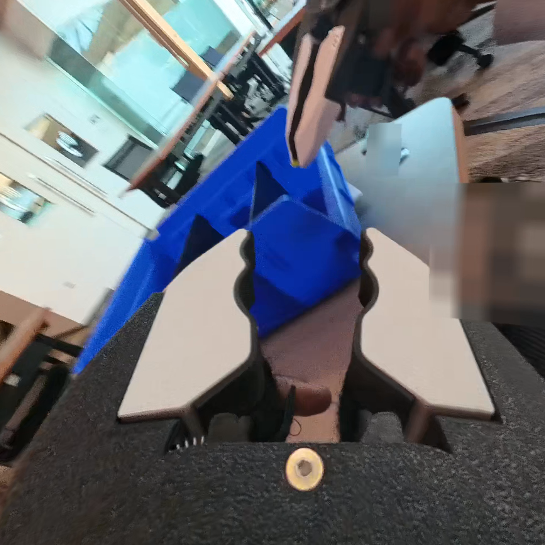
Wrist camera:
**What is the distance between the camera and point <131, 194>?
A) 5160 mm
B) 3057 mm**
A

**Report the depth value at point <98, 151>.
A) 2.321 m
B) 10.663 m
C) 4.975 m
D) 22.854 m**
C

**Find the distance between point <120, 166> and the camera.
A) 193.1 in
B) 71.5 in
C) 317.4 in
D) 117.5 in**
D

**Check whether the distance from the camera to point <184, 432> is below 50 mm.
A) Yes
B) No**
B

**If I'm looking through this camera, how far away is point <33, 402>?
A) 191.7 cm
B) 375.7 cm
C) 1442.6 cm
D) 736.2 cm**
A

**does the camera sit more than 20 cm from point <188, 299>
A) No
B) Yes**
A

